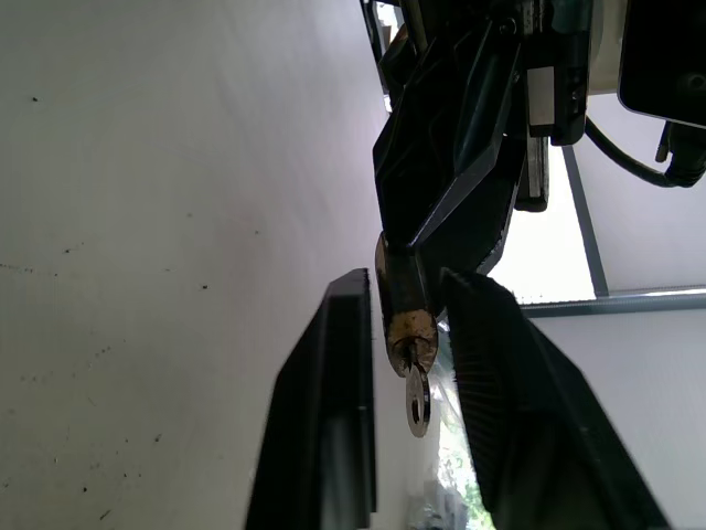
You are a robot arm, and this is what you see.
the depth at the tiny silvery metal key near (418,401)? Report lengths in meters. approximately 0.089 meters
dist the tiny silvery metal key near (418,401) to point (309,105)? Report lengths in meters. approximately 0.327 meters
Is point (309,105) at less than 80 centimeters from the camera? yes
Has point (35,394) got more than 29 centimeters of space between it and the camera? no
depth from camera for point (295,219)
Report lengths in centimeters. approximately 30.3 centimeters
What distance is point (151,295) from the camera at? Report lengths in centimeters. approximately 16.5 centimeters
